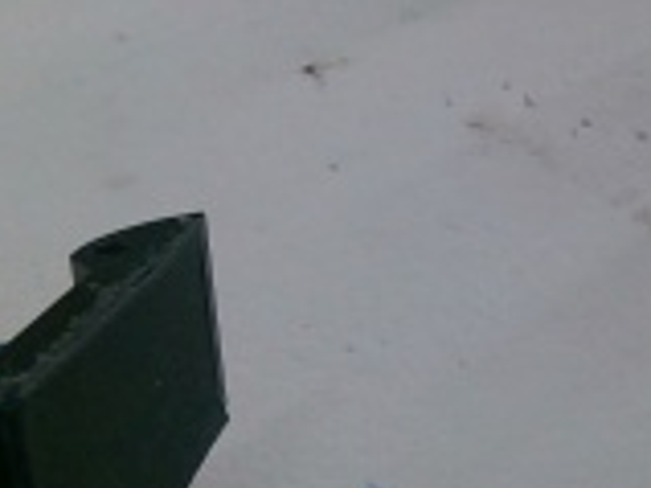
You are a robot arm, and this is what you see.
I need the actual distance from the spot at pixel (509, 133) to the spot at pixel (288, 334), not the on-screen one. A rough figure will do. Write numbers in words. eight centimetres
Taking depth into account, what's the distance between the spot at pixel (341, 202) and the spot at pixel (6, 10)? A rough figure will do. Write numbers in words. fourteen centimetres
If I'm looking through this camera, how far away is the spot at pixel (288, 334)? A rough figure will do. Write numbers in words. seventeen centimetres
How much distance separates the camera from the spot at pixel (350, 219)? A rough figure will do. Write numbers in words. twenty centimetres
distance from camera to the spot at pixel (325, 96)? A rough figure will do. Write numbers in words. twenty-three centimetres
